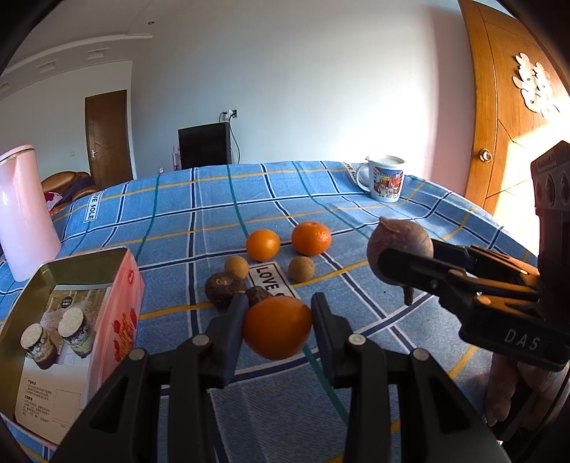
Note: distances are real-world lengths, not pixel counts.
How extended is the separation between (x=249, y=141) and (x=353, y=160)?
846mm

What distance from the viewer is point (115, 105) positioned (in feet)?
8.46

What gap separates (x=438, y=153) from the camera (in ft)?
2.78

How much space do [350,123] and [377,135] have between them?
0.594 ft

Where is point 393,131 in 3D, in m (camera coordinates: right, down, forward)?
(0.630, -0.614, 0.962)

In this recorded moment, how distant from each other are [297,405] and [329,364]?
66 mm

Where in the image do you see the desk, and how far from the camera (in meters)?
(356, 199), 0.447 meters

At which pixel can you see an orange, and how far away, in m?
(276, 328), 0.098 m

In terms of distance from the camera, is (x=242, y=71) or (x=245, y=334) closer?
(x=245, y=334)

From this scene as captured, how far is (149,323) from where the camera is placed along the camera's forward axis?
0.520ft

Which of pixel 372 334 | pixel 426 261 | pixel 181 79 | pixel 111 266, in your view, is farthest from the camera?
pixel 181 79

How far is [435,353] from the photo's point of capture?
12.7 cm

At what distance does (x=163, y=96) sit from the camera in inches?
81.57

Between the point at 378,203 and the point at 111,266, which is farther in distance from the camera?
the point at 378,203

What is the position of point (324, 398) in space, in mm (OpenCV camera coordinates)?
(29, 98, 112)

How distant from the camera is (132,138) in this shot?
313.2 cm

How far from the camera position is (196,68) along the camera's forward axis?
1.56 m

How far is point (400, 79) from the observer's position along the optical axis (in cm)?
78.3

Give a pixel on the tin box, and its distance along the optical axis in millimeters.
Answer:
(121,281), 144 millimeters

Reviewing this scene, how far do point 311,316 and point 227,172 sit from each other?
1.314 feet
